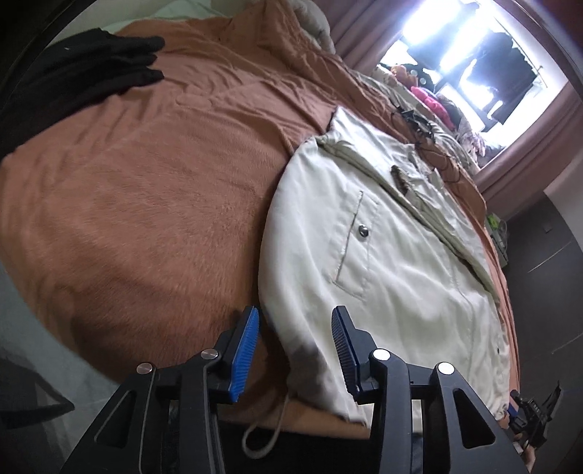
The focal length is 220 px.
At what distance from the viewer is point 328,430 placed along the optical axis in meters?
0.127

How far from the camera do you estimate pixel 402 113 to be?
2.350ft

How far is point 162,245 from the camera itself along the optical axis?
0.134 meters

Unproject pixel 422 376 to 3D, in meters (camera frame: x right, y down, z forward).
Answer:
(0.049, 0.046, 0.064)

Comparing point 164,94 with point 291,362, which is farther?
point 164,94

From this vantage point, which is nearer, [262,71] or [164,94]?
[164,94]

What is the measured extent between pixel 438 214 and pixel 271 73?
1.931ft

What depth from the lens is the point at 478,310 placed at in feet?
0.970

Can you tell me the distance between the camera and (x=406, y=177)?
0.434 m

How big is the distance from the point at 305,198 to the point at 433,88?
2.447 meters

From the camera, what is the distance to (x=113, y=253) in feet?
0.364

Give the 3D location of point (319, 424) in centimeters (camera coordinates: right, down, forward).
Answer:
(1.9, 12.3, 12.5)

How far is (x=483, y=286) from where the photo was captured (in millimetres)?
430

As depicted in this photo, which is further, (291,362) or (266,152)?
(266,152)

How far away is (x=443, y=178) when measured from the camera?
73.8 cm

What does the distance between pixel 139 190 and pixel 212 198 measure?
0.213ft

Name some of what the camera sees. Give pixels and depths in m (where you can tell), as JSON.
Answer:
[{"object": "pale cream jacket", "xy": [383, 263], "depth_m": 0.235}, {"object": "snap-buttoned pocket", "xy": [355, 241], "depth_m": 0.227}, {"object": "rust-brown blanket", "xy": [146, 204], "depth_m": 0.141}, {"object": "bright window", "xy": [474, 58]}]

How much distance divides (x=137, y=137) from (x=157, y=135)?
23 millimetres
